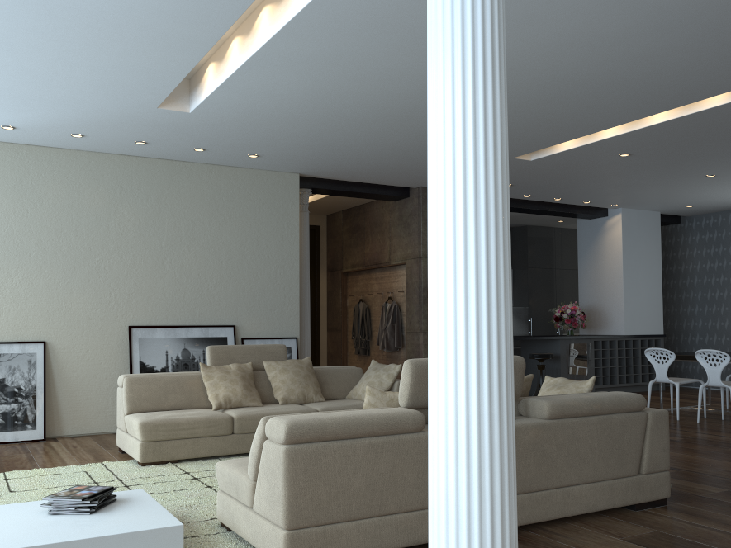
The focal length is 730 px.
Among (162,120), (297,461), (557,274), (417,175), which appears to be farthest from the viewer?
(557,274)

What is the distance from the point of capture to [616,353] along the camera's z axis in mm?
11571

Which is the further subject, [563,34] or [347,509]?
[563,34]

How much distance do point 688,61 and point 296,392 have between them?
14.1ft

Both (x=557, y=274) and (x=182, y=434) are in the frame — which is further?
(x=557, y=274)

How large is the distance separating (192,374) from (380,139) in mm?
2936

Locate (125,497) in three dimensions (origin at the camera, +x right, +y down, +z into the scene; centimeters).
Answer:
(-132, 123, 405)

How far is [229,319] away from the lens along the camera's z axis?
27.9 ft

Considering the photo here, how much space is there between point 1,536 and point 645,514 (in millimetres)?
3413

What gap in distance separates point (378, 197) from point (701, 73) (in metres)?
5.28

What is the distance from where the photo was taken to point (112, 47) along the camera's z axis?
4.99 metres

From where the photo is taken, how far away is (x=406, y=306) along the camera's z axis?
399 inches

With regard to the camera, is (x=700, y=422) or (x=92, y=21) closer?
(x=92, y=21)

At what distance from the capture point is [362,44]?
491 cm

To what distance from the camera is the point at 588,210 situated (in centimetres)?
1180

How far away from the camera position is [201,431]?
603 centimetres

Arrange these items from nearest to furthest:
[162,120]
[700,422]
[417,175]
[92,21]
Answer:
[92,21]
[162,120]
[700,422]
[417,175]

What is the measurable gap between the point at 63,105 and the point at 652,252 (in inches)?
370

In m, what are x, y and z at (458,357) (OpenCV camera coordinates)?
(0.18, 0.16, 1.43)

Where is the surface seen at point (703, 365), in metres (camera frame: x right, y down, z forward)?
(3.77, 1.02, 8.05)

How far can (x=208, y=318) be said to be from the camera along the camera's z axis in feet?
27.5

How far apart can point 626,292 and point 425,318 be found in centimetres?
391

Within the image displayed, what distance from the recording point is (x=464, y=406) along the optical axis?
1.41 metres
